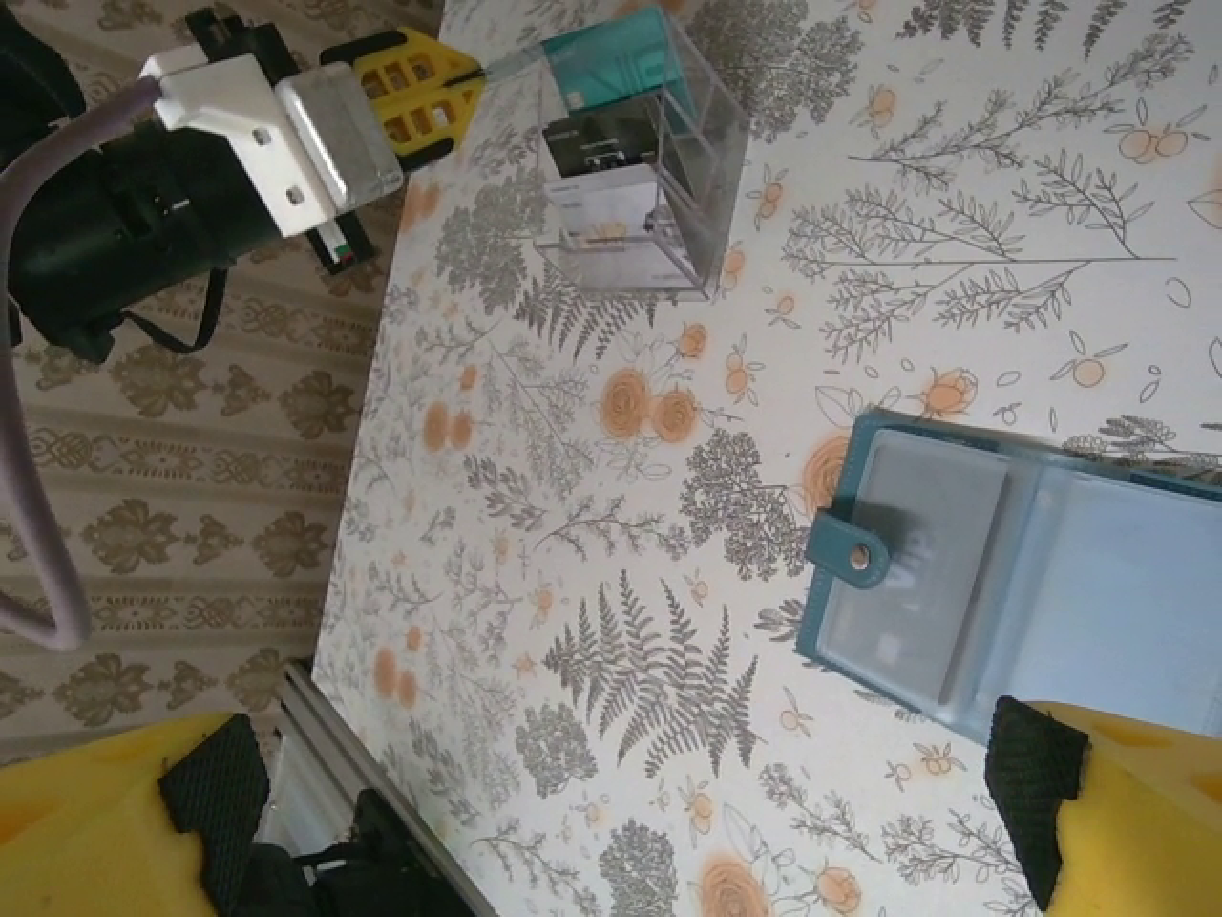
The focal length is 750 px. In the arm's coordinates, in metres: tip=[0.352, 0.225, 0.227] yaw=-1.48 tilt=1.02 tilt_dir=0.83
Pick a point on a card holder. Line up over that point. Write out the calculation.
Card holder: pixel (1024, 572)
Going straight down, the gripper lands at: (1114, 674)
Offset right in the picture ≈ -0.021 m
Offset up in the picture ≈ 0.033 m
Picture right, in the arm's axes = (cos(yaw), sin(yaw)) = (cos(-1.48), sin(-1.48)) = (0.091, -0.996)
Picture up, in the arm's axes = (-sin(yaw), cos(yaw)) = (0.996, 0.091)
Move = offset right * picture right + offset up * picture up = -0.021 * (0.091, -0.996) + 0.033 * (0.996, 0.091) = (0.031, 0.024) m
New position = tip + move = (0.352, 0.225) + (0.031, 0.024) = (0.383, 0.249) m
Length of the move = sqrt(0.031^2 + 0.024^2) = 0.039 m
Lined up already (within 0.02 m)? 0.039 >= 0.02, so no
